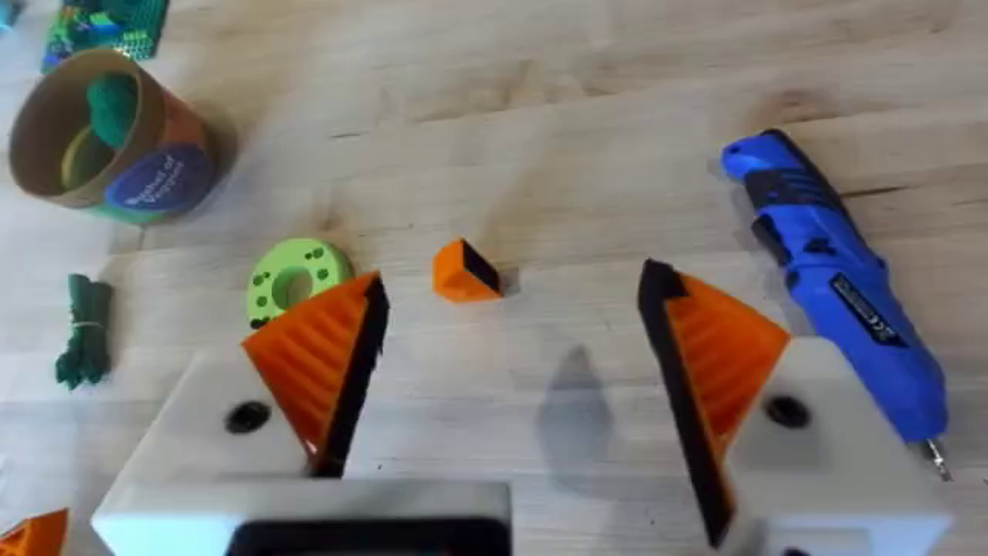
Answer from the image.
Edge to edge, the blue screwdriver at (805,229) spans 5.2 centimetres.
From the look of it, the blue screwdriver at (805,229) is 35.9 centimetres from the camera.
The real-world distance between the green disc at (303,267) and the blue screwdriver at (805,229) is approximately 37.7 centimetres.
The true length of the blue screwdriver at (805,229), not its pixel size, is 21.2 centimetres.
The green disc at (303,267) lies at roughly 47.4 centimetres from the camera.
